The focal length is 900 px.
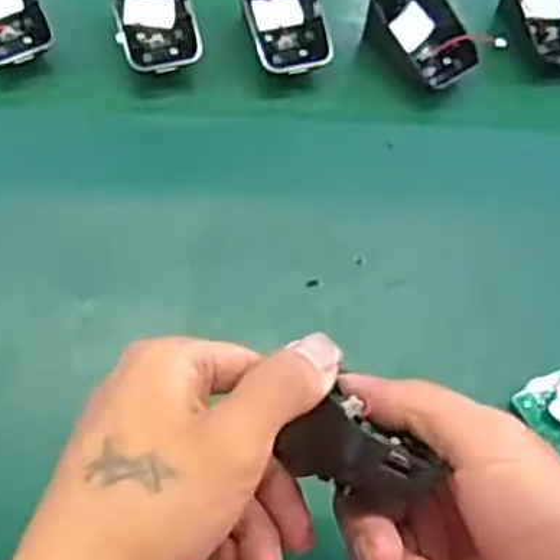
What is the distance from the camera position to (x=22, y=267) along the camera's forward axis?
45.1cm

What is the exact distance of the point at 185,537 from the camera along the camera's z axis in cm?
25.4

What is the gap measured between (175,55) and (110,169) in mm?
82

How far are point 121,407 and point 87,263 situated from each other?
190mm

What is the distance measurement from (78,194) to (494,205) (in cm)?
22.3

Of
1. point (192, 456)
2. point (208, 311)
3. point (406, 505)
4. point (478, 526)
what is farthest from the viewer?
point (208, 311)

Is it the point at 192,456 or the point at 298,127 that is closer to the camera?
the point at 192,456

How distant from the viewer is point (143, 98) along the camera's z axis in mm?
522

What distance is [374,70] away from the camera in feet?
1.801

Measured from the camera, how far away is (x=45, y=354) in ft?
1.411

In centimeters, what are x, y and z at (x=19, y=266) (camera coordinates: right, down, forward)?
(-13.3, -0.7, 45.1)

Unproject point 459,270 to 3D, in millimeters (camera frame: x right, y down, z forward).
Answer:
(92, -5, 479)

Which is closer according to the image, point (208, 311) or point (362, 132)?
point (208, 311)

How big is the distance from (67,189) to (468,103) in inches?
9.43

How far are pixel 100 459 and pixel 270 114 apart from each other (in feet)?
0.984

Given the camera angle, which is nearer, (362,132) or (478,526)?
(478,526)

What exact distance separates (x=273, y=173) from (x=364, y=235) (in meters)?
0.061

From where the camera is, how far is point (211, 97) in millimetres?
531

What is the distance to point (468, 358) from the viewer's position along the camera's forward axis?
18.15 inches

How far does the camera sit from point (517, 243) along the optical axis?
48.8cm

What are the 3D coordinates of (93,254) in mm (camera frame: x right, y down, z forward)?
(-97, -13, 459)

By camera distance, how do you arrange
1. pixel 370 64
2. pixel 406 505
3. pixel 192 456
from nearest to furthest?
pixel 192 456 → pixel 406 505 → pixel 370 64

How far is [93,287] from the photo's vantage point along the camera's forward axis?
45.0cm
